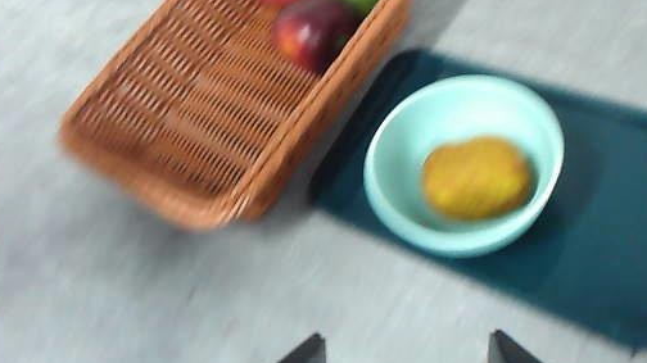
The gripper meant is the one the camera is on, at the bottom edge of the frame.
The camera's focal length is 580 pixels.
### Quick one: depth of the bowl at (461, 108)?
Close to 39.5 cm.

### Teleop check — nudging the hand 10 cm forward, would it still be short of the dark teal tray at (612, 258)? (yes/no)
yes

### Along the approach axis, how far is the basket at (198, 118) ahead of the jaws?
Something like 38.2 cm.

### Follow the gripper's pointing line: does it get within 2 cm of the bowl? (yes/no)
no

